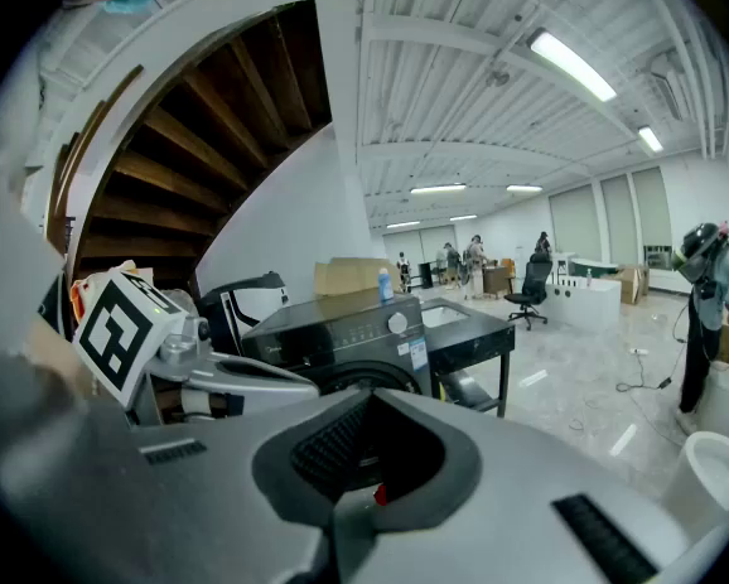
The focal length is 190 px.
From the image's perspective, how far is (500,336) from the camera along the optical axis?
788 mm

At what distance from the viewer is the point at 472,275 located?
398.0 cm

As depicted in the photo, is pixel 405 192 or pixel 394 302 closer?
pixel 394 302

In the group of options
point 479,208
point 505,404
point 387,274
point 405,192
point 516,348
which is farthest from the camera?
point 479,208

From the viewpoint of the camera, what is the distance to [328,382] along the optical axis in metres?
0.546

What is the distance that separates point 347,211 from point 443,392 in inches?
62.15

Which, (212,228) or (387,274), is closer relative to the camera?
(387,274)

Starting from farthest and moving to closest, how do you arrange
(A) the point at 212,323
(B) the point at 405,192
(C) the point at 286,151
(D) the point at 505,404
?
(B) the point at 405,192, (C) the point at 286,151, (A) the point at 212,323, (D) the point at 505,404

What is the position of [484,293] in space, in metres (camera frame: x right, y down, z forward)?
(2.780, 0.025, 3.905)

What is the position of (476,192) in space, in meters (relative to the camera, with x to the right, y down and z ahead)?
(2.740, -2.501, 3.953)

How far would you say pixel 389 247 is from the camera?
15.590 feet

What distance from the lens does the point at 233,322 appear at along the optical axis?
3.749ft

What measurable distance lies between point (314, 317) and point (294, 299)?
1.090 meters

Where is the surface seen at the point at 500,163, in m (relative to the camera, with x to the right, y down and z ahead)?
(2.502, -2.442, 2.658)

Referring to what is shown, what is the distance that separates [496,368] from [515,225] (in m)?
4.859

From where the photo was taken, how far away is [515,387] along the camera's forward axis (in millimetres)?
1306

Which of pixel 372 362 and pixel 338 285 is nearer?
pixel 372 362

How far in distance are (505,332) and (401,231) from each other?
433.7cm

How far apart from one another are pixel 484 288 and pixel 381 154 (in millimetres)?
3506

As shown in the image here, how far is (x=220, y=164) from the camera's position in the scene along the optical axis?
1025 millimetres

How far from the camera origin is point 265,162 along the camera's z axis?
4.433 feet

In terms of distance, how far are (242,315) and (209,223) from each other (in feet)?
3.139

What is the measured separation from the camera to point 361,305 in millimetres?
620
